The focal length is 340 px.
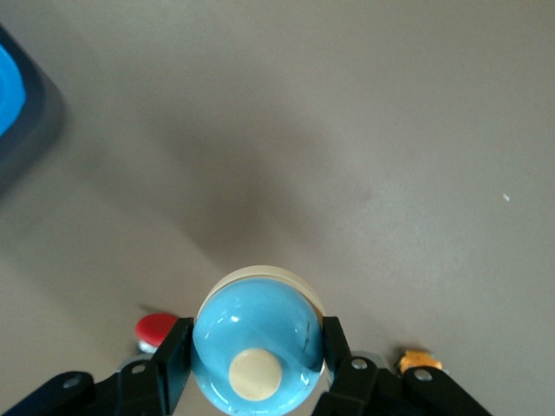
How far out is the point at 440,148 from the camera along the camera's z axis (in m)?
0.259

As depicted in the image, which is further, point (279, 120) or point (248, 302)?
point (279, 120)

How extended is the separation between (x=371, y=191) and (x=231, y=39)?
0.162m

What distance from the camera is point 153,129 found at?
0.275 metres

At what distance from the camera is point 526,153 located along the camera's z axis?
0.253m

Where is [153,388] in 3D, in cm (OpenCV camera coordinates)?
(-3.8, 5.4, 10.0)

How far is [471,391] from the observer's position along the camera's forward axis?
0.935 feet

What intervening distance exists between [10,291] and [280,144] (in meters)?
0.285

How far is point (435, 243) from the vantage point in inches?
10.60

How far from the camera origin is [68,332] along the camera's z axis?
12.22 inches

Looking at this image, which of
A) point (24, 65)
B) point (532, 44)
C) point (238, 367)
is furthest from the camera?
point (24, 65)

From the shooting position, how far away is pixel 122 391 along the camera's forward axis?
10.0cm

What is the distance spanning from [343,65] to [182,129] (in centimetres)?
13.7

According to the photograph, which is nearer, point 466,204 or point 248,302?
point 248,302

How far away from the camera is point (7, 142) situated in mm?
287

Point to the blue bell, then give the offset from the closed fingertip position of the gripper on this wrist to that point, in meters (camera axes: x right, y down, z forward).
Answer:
[257,346], offset (0.003, -0.009, -0.040)

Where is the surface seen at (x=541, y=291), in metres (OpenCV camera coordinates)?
(0.211, 0.066, 0.267)

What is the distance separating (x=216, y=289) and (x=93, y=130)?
208mm
